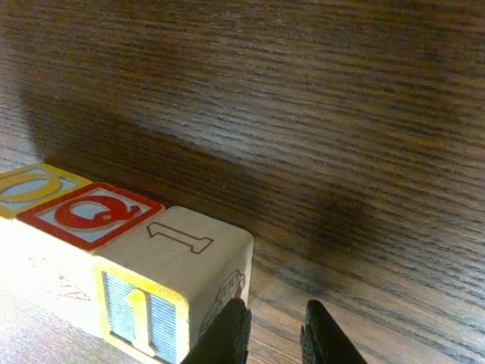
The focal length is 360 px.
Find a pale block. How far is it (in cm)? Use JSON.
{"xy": [174, 268], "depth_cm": 8.6}
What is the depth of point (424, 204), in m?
0.08
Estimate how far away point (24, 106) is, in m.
0.13
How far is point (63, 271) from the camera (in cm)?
9.5
